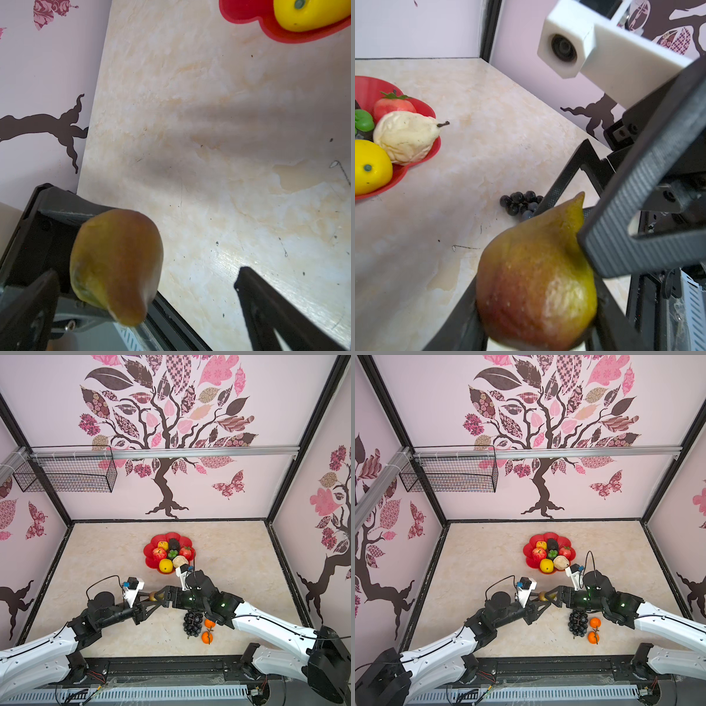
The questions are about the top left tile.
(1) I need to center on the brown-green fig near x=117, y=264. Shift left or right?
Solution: Left.
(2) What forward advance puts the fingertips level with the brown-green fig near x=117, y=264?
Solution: 0.3 inches.
